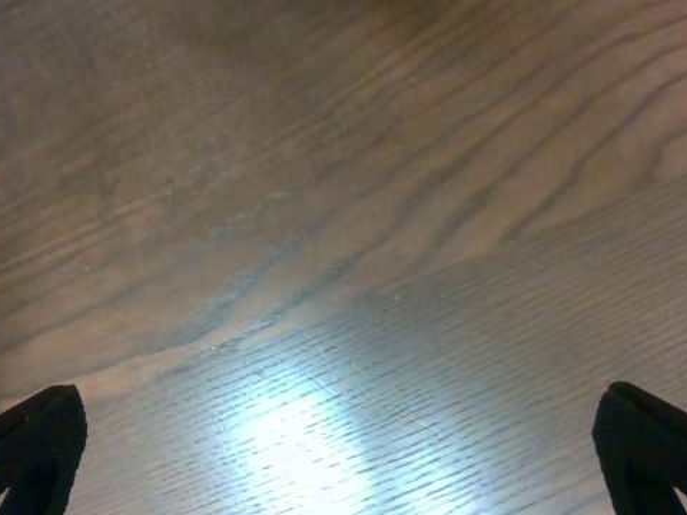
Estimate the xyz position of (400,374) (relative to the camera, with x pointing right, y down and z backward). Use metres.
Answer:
(0.030, 0.061, -0.243)

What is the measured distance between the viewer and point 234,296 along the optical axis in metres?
0.24

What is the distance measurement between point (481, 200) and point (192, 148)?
143 mm

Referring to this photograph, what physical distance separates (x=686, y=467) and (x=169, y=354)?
22.7 centimetres

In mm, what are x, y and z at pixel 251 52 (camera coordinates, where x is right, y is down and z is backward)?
(-43, -96, -216)

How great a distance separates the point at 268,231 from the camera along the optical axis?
0.23 m

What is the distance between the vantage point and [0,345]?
0.24 meters

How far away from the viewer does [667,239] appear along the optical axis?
22.9 cm

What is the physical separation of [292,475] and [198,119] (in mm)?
193

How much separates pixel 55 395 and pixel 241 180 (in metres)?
0.16

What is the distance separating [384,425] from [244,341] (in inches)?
3.44

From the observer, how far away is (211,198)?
228 mm

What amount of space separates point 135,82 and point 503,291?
20.6 centimetres

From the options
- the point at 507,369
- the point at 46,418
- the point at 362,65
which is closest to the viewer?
the point at 46,418

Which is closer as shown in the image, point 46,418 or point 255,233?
point 46,418

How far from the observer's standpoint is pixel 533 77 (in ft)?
0.71

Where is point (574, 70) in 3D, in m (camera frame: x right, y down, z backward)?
(0.108, -0.087, -0.215)

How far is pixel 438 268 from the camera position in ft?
0.76

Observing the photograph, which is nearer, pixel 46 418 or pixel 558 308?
pixel 46 418

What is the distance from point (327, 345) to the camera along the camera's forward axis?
241mm

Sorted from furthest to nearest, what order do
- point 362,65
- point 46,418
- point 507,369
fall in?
point 507,369
point 362,65
point 46,418

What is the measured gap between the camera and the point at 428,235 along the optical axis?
0.23 m
